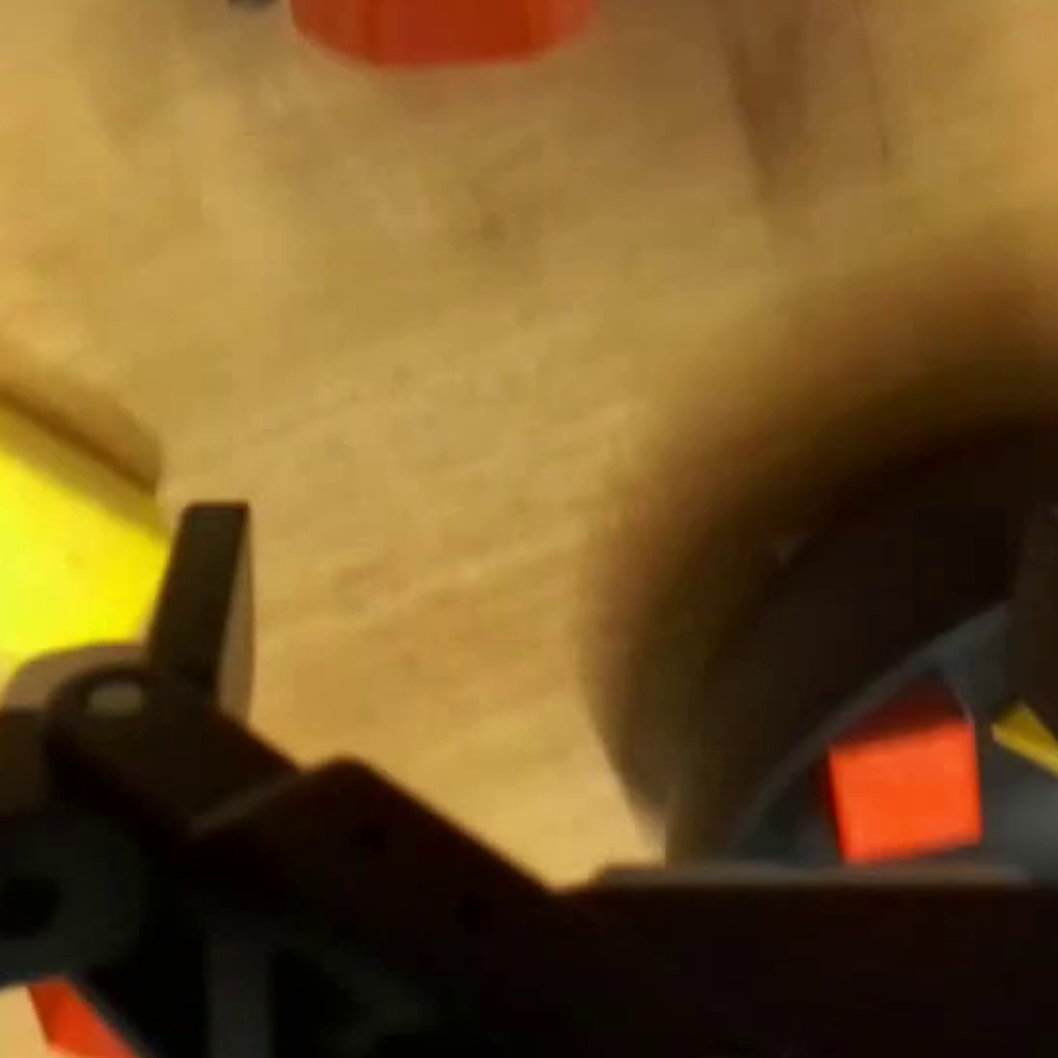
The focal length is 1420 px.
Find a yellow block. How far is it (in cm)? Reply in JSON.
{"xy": [4, 548], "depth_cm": 20.9}
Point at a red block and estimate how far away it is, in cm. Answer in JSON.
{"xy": [906, 761], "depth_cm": 26.1}
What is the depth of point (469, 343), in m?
0.235
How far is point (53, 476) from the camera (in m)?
0.214
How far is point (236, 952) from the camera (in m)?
0.094
